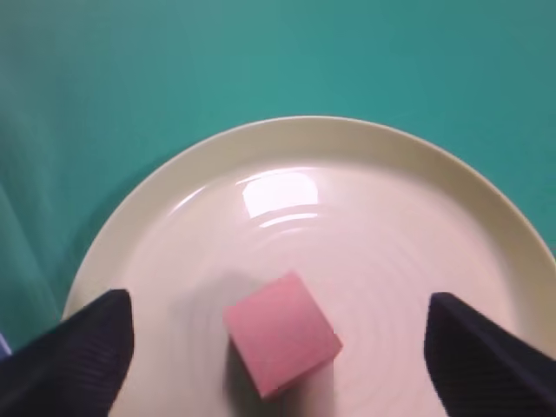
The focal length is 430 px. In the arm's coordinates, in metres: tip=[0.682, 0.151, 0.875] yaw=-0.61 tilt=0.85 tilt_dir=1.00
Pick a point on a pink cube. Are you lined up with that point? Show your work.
Pink cube: pixel (281, 333)
Spot straight below the gripper: (277, 299)
Error right in the picture: about 0.002 m
Error up in the picture: about -0.011 m
Picture right, in the arm's axes = (cos(yaw), sin(yaw)) = (cos(-0.61), sin(-0.61)) = (0.820, -0.573)
Picture up, in the arm's axes = (-sin(yaw), cos(yaw)) = (0.573, 0.820)
Move = error right * picture right + error up * picture up = 0.002 * (0.820, -0.573) + (-0.011) * (0.573, 0.820) = (-0.005, -0.010) m
Goal = tip + move = (0.682, 0.151) + (-0.005, -0.010) = (0.677, 0.141) m
Length of the move = sqrt((-0.005)^2 + (-0.010)^2) = 0.011 m
Lined up (within 0.02 m)? 0.011 < 0.02, so yes
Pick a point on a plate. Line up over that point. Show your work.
Plate: pixel (392, 174)
Spot straight below the gripper: (277, 299)
Error right in the picture: about 0.055 m
Error up in the picture: about 0.066 m
Picture right, in the arm's axes = (cos(yaw), sin(yaw)) = (cos(-0.61), sin(-0.61)) = (0.820, -0.573)
Picture up, in the arm's axes = (-sin(yaw), cos(yaw)) = (0.573, 0.820)
Move = error right * picture right + error up * picture up = 0.055 * (0.820, -0.573) + 0.066 * (0.573, 0.820) = (0.083, 0.023) m
Goal = tip + move = (0.682, 0.151) + (0.083, 0.023) = (0.765, 0.174) m
Length of the move = sqrt(0.083^2 + 0.023^2) = 0.086 m
Already lined up (within 0.02 m)? 0.086 >= 0.02, so no
